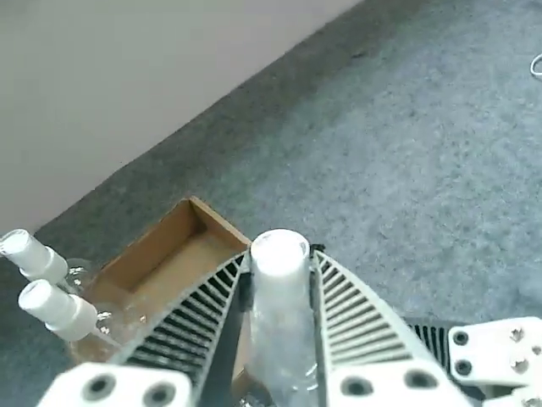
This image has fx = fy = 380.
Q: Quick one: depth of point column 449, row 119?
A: Approx. 398 mm.
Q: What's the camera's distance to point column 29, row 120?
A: Approx. 382 mm.
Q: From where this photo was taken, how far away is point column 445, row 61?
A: Approx. 456 mm.
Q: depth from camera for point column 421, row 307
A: Approx. 288 mm.
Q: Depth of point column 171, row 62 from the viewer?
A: Approx. 448 mm.
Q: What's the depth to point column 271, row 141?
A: Approx. 441 mm.
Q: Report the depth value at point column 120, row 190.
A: Approx. 450 mm.
